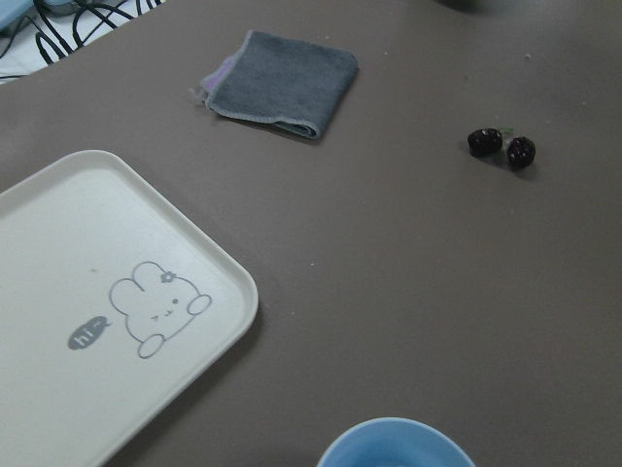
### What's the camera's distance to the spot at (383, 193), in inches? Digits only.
15.0

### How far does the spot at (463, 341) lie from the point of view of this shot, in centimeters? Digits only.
31.0

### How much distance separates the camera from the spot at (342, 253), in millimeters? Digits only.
346

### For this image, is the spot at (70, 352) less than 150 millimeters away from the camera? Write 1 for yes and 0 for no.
0

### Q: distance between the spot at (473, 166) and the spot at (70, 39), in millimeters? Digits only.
515

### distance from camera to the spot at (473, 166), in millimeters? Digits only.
400

